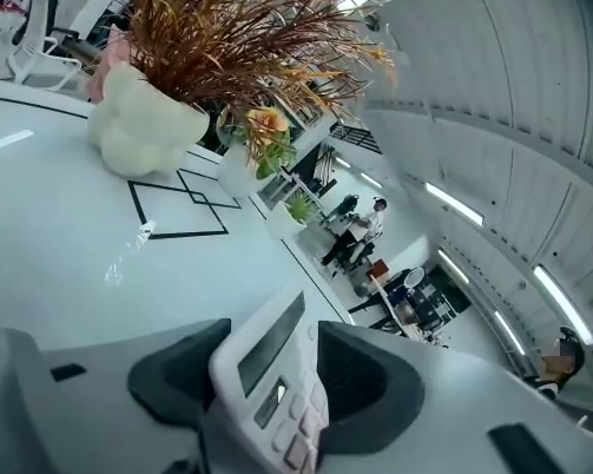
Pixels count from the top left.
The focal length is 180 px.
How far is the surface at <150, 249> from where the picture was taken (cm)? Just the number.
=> 10.1
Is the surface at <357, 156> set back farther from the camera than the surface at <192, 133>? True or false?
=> true
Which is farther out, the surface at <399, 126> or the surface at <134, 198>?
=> surface at <399, 126>
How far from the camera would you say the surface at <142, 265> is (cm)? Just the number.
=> 8.9
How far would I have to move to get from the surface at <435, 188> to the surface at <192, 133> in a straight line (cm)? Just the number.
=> 351.2
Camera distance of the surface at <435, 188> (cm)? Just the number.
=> 256.5
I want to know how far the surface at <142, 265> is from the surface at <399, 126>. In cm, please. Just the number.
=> 387.8
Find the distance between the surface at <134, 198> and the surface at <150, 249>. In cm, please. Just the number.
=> 5.4
